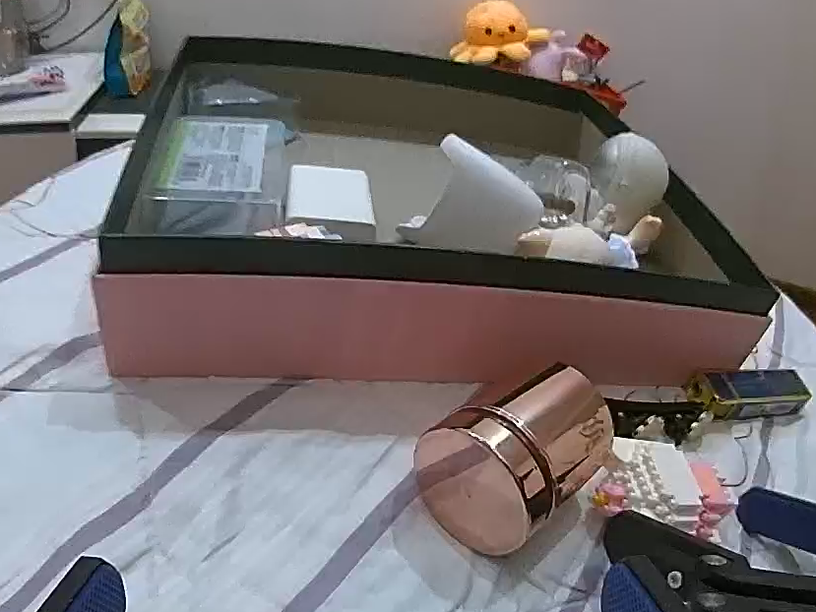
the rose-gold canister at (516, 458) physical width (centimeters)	4.0
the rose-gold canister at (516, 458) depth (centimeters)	16.4
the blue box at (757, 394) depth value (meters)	0.246
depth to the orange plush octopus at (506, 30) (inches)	42.0
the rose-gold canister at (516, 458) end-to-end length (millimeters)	67
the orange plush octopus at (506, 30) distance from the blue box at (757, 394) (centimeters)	111.4
